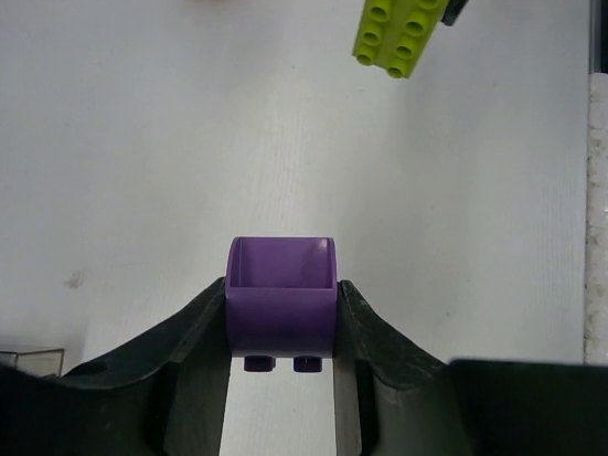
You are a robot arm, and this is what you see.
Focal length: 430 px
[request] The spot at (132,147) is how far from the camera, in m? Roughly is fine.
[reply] 0.38
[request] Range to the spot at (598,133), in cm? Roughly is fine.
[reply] 42
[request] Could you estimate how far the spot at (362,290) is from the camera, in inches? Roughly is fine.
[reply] 14
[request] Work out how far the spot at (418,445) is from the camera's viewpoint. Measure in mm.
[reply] 51
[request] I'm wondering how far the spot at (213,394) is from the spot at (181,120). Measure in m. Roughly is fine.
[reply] 0.33
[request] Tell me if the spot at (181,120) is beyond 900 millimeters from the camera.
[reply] no
